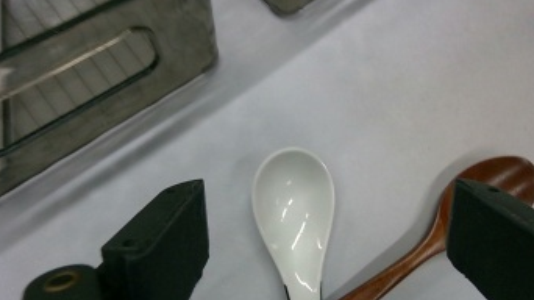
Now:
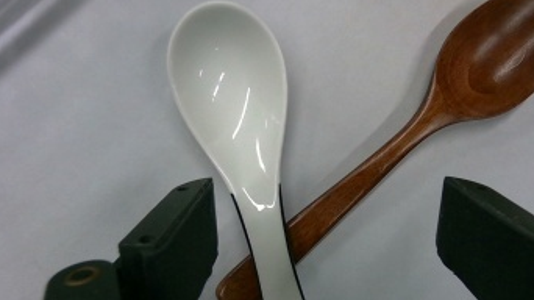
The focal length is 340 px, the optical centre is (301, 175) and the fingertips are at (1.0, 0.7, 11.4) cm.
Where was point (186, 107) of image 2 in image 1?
[262, 222]
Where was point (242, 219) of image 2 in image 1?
out of view
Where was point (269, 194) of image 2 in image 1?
[313, 284]
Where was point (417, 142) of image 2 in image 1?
[424, 260]
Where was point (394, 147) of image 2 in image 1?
[406, 262]
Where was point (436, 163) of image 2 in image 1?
[436, 276]
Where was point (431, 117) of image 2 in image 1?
[434, 243]
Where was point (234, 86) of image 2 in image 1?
[298, 211]
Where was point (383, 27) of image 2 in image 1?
[403, 169]
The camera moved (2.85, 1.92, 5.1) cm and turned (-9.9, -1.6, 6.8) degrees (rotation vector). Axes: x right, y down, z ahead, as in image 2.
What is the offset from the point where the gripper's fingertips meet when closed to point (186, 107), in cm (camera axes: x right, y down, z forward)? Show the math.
Match in image 1: (262, 222)
Lens distortion: small
Without the rotation = (262, 222) rotated by (9.9, 1.6, -6.8) degrees = (274, 167)
Shift in x = 274 − 186 = 88 px
Pixels from centre = 274 − 301 = -27 px
Depth = (focal length × move right − pixels from centre × move ahead) ÷ shift = (340 × 2.85 − (-27) × 5.1) ÷ 88 = (969 − (-137.7)) ÷ 88 = 1106.7 ÷ 88 = 12.6 cm
Right of the camera = (x − centre x) × depth ÷ focal length = (186 − 301) × 12.6 ÷ 340 = -4.3 cm
Down from the camera = (y − centre y) × depth ÷ focal length = (107 − 175) × 12.6 ÷ 340 = -2.5 cm
From the fingertips = (right, down, depth) − fingertips = (-4.3, -2.5, 12.6) − (1.0, 0.7, 11.4) = (-5.3, -3.2, 1.2) cm
Would the fingertips close on that exact spot? no
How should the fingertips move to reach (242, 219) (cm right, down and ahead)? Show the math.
Match in image 1: out of view, so can't triangulate
Depth ≈ 12.7 cm
Right of the camera = (x − centre x) × depth ÷ focal length = (242 − 301) × 12.7 ÷ 340 = -2.2 cm
Down from the camera = (y − centre y) × depth ÷ focal length = (219 − 175) × 12.7 ÷ 340 = 1.6 cm
From the fingertips = (right, down, depth) − fingertips = (-2.2, 1.6, 12.7) − (1.0, 0.7, 11.4) = (-3.2, 0.9, 1.3) cm
Would the fingertips close on that exact spot? maybe
